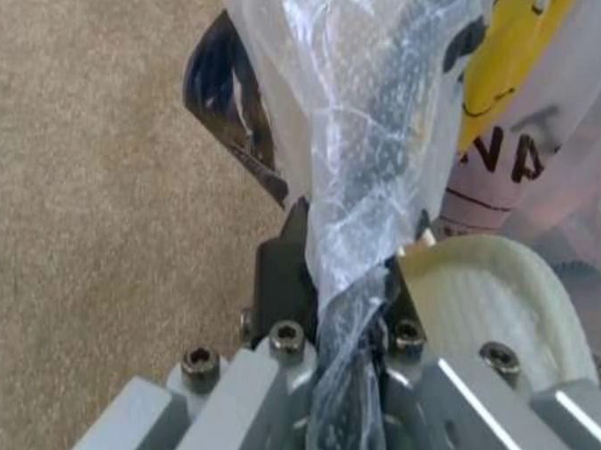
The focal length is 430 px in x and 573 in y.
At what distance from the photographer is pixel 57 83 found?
0.421 metres

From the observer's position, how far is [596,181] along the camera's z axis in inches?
7.98

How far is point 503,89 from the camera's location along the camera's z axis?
0.509ft

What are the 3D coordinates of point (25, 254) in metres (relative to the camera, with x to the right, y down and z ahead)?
(-0.226, 0.018, 0.343)

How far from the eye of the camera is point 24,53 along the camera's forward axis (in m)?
0.426

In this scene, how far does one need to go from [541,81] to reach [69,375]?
327 millimetres

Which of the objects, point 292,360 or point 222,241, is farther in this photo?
point 222,241

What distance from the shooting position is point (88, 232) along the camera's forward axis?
366 millimetres

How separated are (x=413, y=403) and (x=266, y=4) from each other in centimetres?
7.7

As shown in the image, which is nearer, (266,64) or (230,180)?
(266,64)

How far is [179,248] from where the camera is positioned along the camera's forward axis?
38.2 centimetres

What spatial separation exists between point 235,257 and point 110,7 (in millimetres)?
274

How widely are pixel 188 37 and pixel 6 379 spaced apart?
324 millimetres

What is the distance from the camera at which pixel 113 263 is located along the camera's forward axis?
360mm

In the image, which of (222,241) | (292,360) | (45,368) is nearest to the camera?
(292,360)

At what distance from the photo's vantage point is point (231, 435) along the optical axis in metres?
0.070

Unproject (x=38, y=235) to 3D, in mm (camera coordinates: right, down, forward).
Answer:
(-221, 6, 353)

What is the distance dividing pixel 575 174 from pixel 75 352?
0.333m

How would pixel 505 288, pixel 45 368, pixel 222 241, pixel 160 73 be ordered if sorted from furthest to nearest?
pixel 160 73 > pixel 222 241 > pixel 45 368 > pixel 505 288

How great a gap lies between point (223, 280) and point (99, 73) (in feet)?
0.713

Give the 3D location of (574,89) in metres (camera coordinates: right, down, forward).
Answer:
(0.102, -0.038, 0.167)

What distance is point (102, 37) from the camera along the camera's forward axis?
0.462 m

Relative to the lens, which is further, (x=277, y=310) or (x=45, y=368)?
(x=45, y=368)
